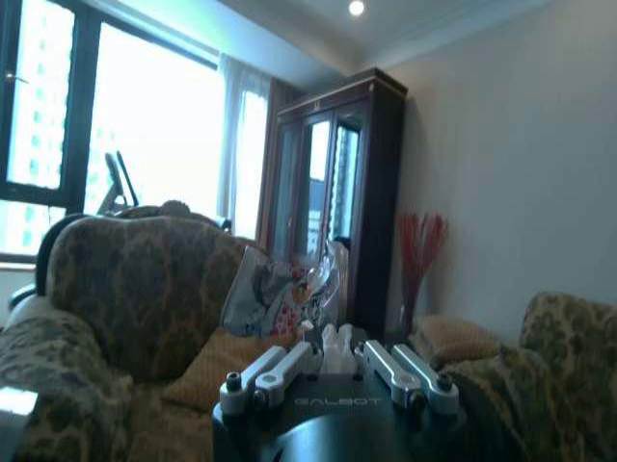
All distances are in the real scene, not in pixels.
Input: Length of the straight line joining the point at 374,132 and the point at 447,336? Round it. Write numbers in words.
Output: Four feet.
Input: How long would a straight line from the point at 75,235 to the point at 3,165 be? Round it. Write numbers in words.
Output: Seven feet.
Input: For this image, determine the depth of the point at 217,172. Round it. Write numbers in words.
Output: Twelve feet.
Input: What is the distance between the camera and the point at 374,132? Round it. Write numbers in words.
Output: Eight feet.
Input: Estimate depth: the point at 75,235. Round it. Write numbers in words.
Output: Four feet.
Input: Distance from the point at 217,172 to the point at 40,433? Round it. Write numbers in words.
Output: Ten feet.
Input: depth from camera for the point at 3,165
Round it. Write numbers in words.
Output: Nine feet.
